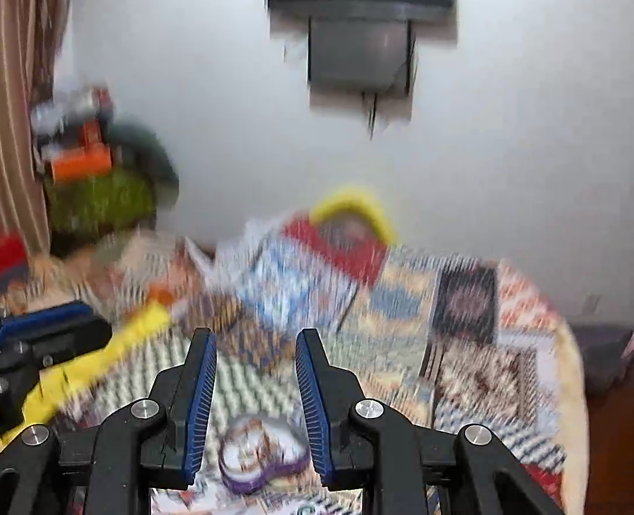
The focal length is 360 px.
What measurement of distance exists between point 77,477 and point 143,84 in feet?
6.475

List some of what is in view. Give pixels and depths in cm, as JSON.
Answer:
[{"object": "cluttered stand", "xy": [98, 169], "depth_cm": 135.6}]

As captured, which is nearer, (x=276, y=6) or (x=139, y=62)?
(x=276, y=6)

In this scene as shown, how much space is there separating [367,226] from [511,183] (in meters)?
0.649

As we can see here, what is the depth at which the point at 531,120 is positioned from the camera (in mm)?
1178

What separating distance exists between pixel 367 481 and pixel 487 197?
4.899ft

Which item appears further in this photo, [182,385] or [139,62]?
[139,62]

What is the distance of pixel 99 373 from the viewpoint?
1.561ft

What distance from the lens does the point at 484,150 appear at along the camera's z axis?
129.1 centimetres

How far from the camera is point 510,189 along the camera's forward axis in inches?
51.73

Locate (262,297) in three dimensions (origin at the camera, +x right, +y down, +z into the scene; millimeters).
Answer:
(-101, 74, 673)

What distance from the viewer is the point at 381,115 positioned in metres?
1.359

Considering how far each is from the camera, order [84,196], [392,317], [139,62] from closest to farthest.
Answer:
[392,317] → [84,196] → [139,62]

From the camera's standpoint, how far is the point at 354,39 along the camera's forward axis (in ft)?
3.904

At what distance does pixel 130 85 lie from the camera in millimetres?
1591

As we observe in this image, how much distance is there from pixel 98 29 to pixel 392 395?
2235 mm

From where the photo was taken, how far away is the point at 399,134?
1.369m

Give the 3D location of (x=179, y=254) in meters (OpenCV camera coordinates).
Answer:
(-0.438, -0.010, 1.107)
